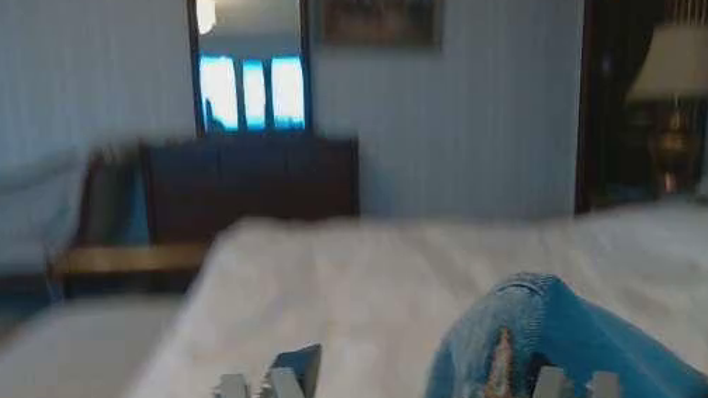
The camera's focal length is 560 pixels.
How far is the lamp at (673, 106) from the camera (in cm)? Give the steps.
True size ≈ 58.9 cm
Edge pixels: (652, 158), (706, 26)
Apparent size = √((706 - 652)² + (158 - 26)²) = 143 px
Depth = focal length × true size / apparent size = 560 × 58.9 / 143 = 230.7 cm
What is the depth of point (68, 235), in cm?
269.0
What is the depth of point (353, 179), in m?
3.11
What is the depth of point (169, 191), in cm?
296.8
